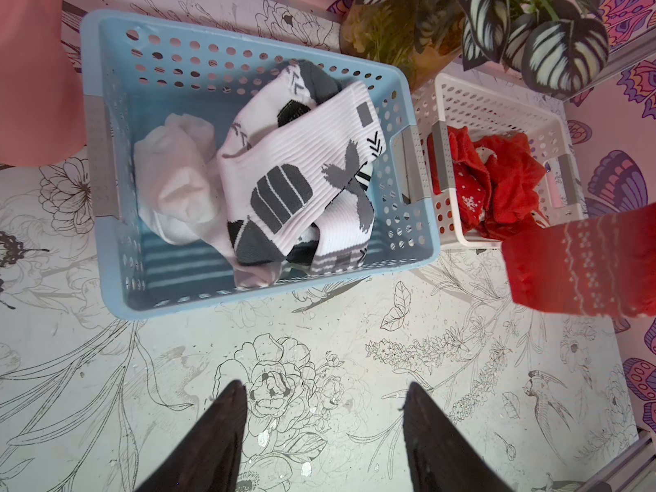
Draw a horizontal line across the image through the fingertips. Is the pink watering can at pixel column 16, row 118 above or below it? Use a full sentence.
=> In the image, the pink watering can at pixel column 16, row 118 is above the fingertips.
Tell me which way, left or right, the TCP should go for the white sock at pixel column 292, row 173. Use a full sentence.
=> The white sock at pixel column 292, row 173 is positioned to the gripper's left.
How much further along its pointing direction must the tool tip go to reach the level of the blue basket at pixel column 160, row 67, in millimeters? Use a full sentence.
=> The remaining forward travel before the fingers are even with the blue basket at pixel column 160, row 67 is 226 mm.
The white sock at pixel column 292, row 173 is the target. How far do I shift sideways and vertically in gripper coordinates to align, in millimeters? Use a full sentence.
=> The alignment correction needed for the white sock at pixel column 292, row 173 in the gripper's frame is 30 mm left and 28 mm up.
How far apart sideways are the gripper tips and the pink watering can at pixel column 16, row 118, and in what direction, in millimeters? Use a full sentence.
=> The left-right offset of the pink watering can at pixel column 16, row 118 with respect to the end effector is 204 mm left.
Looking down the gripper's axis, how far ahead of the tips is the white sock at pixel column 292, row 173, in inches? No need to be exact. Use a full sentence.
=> The approach depth from the fingertips to the white sock at pixel column 292, row 173 is about 7 in.
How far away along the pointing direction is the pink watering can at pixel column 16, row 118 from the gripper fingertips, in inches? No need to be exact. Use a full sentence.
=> Moving straight along its axis, the tool tip reaches the level of the pink watering can at pixel column 16, row 118 after 5 in.
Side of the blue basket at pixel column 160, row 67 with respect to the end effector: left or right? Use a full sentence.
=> To bring the tool in line with the blue basket at pixel column 160, row 67, nudge it left.
